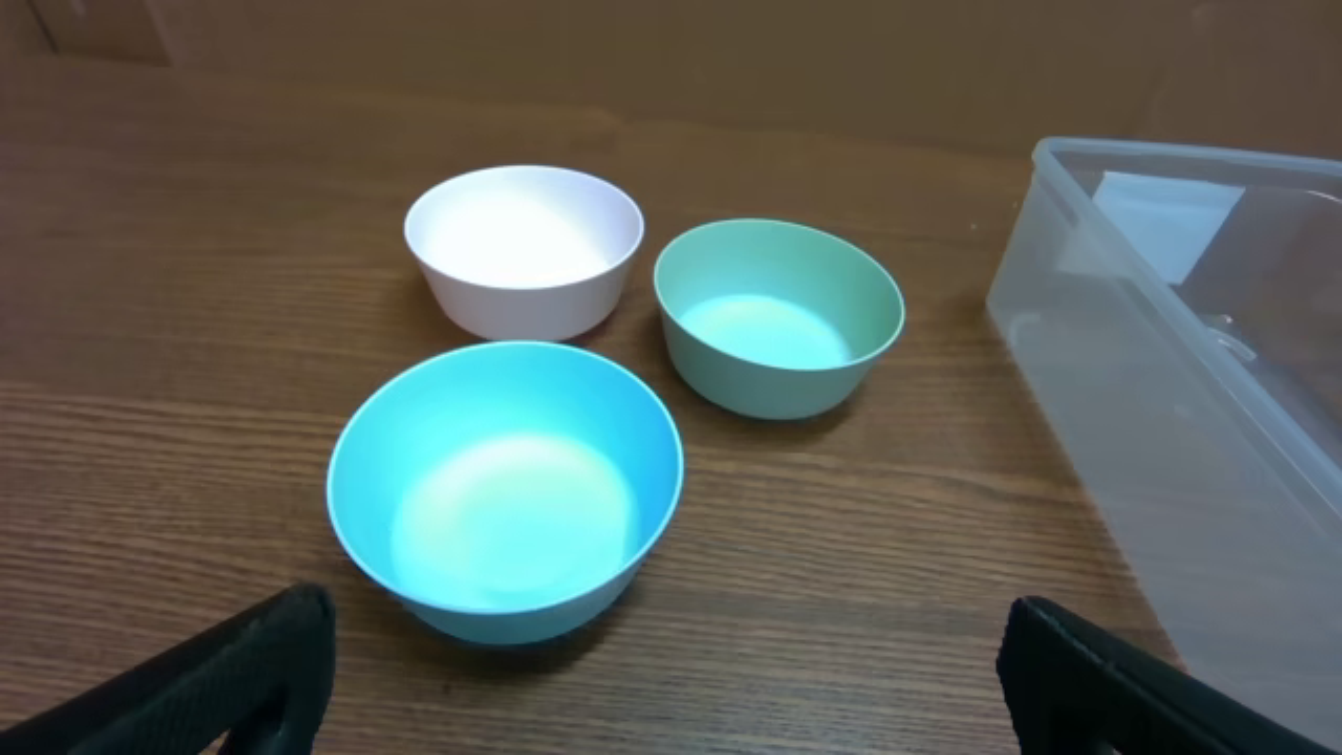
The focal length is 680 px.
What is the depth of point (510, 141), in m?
0.522
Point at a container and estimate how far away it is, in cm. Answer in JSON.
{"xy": [525, 231], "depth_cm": 39.5}
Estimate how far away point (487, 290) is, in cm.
30.7
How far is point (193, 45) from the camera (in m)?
0.561
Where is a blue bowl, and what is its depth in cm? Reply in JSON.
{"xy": [506, 479], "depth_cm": 28.3}
